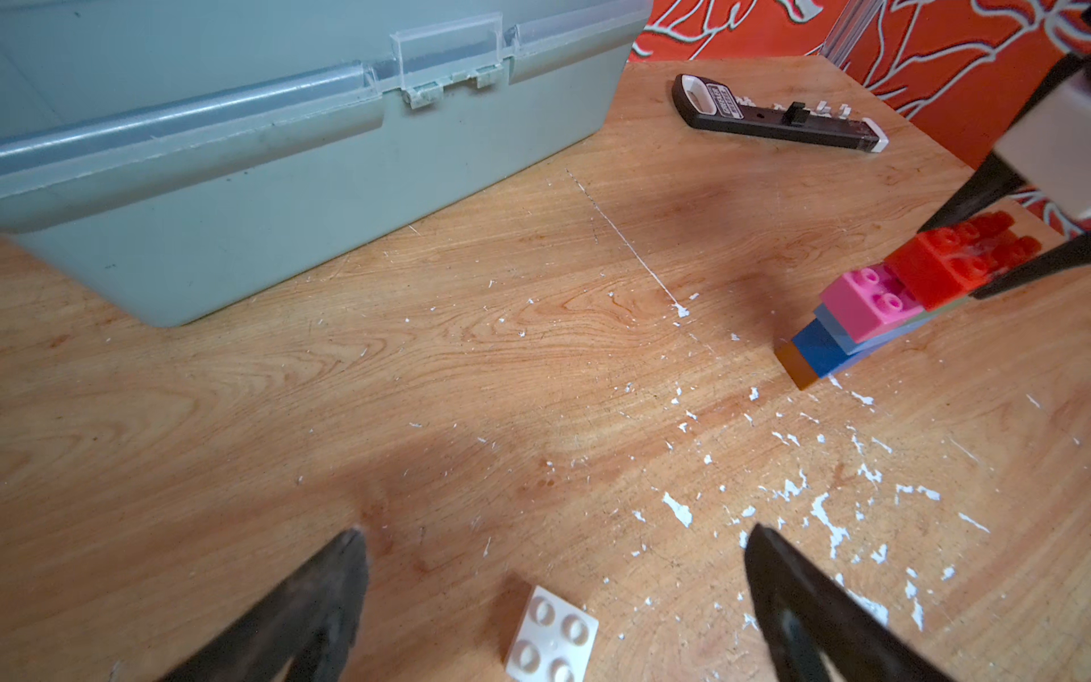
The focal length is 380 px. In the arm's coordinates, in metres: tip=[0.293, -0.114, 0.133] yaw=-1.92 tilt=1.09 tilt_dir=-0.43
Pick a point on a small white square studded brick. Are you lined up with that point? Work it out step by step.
Small white square studded brick: pixel (552, 634)
Where the gripper would land, going straight down: (517, 583)
Gap right in the image ~ 0.014 m
Gap up in the image ~ -0.018 m
Image right, in the arm's axes = (cos(yaw), sin(yaw)) = (cos(-1.92), sin(-1.92)) = (-0.342, -0.940)
Image up, in the arm's axes = (-sin(yaw), cos(yaw)) = (0.940, -0.342)
Move = gap right * image right + gap up * image up = 0.014 * (-0.342, -0.940) + (-0.018) * (0.940, -0.342) = (-0.022, -0.007) m
New position = tip + move = (0.293, -0.114) + (-0.022, -0.007) = (0.271, -0.121) m
Distance to move = sqrt((-0.022)**2 + (-0.007)**2) = 0.023 m
Lined up (within 0.02 m)? 0.023 >= 0.02, so no
